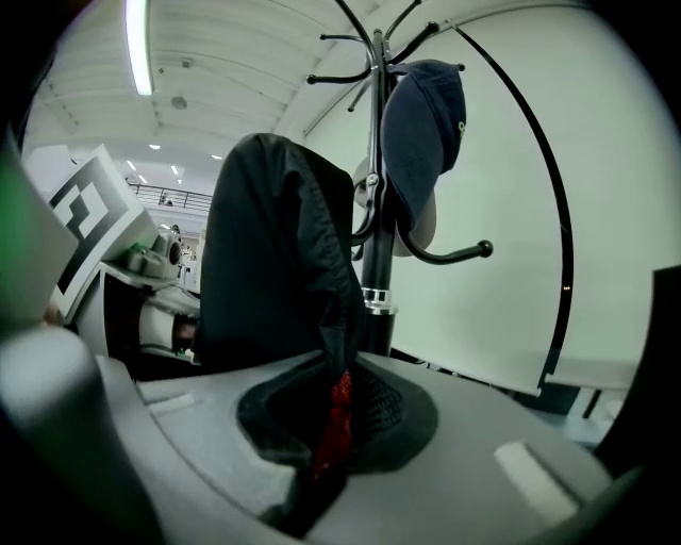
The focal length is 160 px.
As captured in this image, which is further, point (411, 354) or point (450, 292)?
point (411, 354)

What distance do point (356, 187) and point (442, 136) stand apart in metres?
0.15

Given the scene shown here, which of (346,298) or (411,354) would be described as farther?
(411,354)

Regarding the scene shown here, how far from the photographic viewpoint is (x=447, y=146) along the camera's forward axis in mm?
111

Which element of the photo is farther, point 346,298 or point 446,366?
point 446,366

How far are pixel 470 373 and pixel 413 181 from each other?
0.51 metres

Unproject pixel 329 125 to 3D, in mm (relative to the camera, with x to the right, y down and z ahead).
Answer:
(-107, -1311, 1146)

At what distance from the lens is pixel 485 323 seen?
325 millimetres

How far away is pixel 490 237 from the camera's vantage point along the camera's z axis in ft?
1.10

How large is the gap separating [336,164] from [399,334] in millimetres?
1075

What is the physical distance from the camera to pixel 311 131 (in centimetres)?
145.8

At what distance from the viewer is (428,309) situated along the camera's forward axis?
0.46 meters

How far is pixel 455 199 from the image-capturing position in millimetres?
409

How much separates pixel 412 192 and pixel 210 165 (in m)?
6.51

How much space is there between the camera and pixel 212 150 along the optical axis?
176.0 centimetres

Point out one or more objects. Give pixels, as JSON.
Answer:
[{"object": "dark blue cap", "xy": [422, 117]}, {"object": "garment", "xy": [277, 266]}]

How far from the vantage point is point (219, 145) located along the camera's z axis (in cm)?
178.4

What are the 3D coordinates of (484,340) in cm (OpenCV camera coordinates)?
(37.7, 18.2, 31.9)
